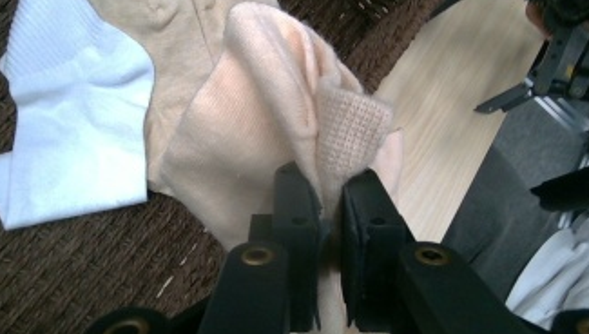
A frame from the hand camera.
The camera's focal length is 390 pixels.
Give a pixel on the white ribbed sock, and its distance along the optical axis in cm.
(73, 106), 25.1 cm
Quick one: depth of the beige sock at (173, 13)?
26.4 cm
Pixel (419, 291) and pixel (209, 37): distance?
25.9 cm
